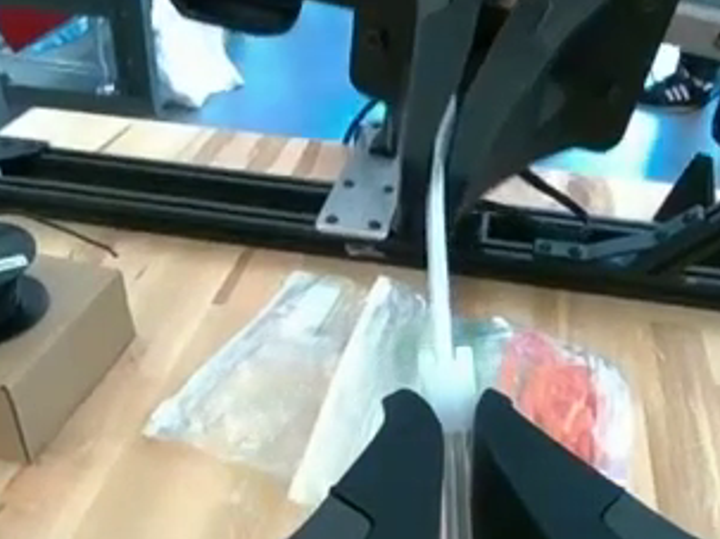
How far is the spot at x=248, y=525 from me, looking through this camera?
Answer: 352 millimeters
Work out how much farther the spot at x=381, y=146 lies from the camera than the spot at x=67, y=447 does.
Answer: 243 millimeters
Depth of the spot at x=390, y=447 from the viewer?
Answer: 85 millimeters
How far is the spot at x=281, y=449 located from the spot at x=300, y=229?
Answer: 192 millimeters
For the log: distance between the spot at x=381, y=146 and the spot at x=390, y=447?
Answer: 560 millimeters
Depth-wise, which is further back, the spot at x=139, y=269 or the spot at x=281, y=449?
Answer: the spot at x=139, y=269
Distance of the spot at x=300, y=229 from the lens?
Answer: 540 millimeters
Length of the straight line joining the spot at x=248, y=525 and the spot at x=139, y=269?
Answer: 232 millimeters
